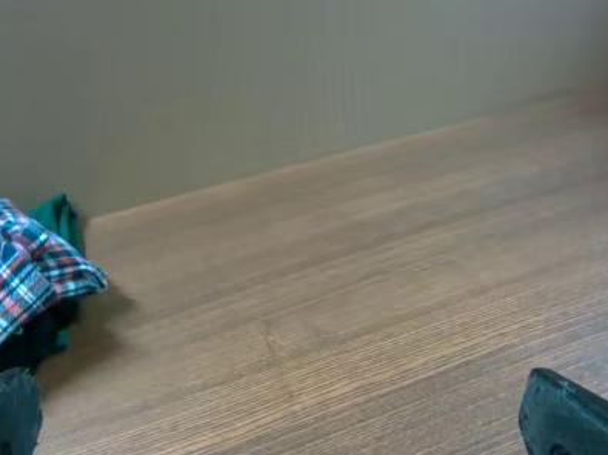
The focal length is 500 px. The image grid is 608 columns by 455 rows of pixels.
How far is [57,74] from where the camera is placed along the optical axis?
50.8 cm

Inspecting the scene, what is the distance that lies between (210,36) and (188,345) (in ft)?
1.12

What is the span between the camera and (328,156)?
65.9cm

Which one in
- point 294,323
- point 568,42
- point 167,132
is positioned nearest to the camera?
point 294,323

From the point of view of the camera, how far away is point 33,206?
0.56 m

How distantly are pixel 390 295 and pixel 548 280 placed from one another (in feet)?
0.40

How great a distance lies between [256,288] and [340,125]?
11.72 inches

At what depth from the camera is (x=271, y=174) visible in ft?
2.06

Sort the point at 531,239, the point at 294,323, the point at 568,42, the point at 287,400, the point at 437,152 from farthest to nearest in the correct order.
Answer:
the point at 568,42, the point at 437,152, the point at 531,239, the point at 294,323, the point at 287,400

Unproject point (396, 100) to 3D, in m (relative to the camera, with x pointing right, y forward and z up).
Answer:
(0.120, 0.655, 0.166)

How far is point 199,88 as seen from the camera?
56.4 cm

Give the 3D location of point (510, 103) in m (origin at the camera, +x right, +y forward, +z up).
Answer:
(0.294, 0.719, 0.177)

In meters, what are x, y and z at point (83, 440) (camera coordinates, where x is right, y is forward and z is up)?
(-0.139, 0.312, -0.135)

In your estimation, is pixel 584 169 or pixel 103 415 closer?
pixel 103 415

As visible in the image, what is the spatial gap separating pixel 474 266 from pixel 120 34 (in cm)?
41.7

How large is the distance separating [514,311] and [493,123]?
0.39 m

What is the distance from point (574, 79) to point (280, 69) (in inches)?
17.69

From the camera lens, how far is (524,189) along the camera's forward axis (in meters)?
0.52

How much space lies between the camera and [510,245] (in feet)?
1.43

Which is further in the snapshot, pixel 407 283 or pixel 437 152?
pixel 437 152

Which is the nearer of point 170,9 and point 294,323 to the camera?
point 294,323

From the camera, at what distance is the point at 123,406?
333mm

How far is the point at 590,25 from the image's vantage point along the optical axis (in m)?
0.70
